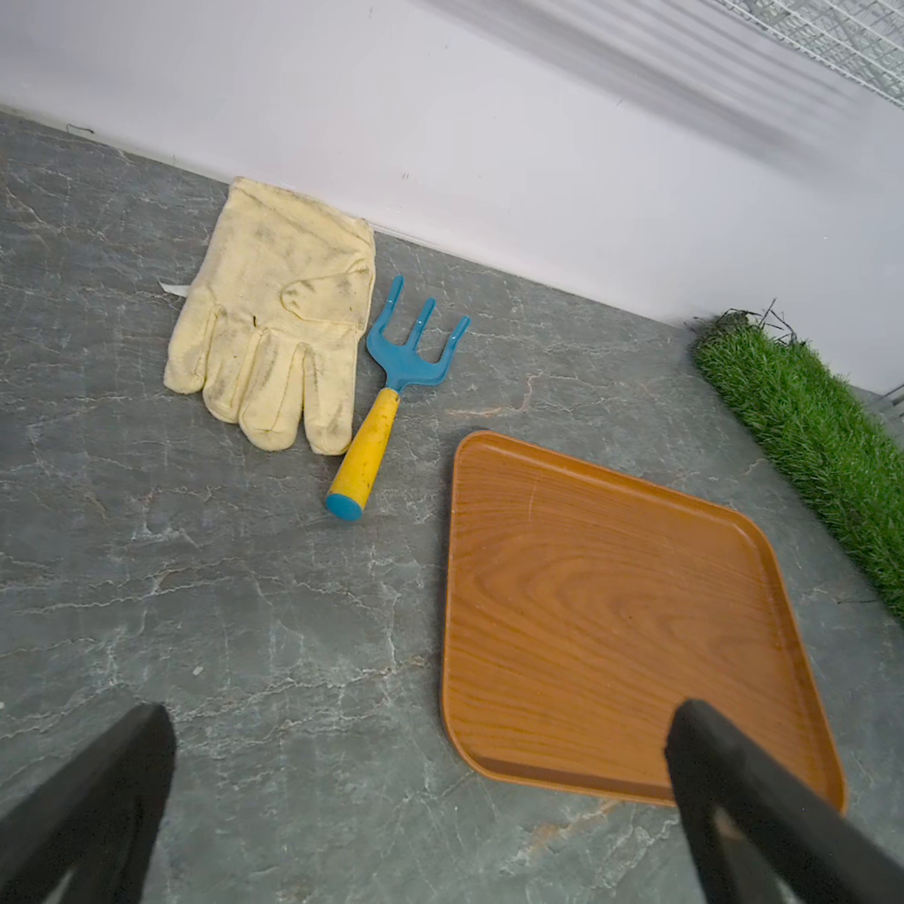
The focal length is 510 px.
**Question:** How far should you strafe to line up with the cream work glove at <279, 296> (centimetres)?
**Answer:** 10.2cm left

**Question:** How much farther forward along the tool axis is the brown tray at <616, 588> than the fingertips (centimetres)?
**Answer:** 23.0cm

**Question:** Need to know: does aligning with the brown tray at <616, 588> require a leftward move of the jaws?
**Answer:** no

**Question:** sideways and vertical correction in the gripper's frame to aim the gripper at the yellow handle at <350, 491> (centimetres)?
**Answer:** 3.7cm left, 8.0cm down

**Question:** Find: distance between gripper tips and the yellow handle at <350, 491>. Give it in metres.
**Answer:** 0.228m

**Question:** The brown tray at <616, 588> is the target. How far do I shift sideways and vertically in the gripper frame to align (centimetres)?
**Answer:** 15.4cm right, 17.1cm down

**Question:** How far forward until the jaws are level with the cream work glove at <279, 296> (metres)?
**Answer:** 0.344m

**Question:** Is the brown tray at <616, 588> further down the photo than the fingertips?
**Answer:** no

